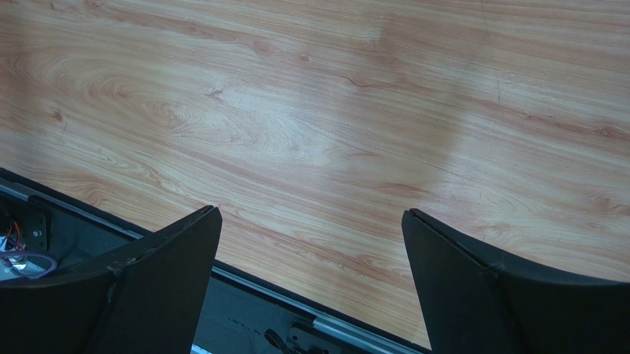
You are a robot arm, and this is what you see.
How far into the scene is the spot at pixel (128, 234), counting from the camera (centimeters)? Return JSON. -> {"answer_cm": 45.1}
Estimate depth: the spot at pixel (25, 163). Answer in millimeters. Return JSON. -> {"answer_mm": 487}
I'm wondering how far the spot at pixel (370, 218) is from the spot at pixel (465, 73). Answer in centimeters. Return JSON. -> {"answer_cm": 16.2}
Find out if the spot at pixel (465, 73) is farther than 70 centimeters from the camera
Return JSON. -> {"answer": false}
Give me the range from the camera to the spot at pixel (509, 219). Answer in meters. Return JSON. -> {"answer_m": 0.287}
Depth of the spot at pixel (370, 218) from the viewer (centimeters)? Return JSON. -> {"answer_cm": 33.0}
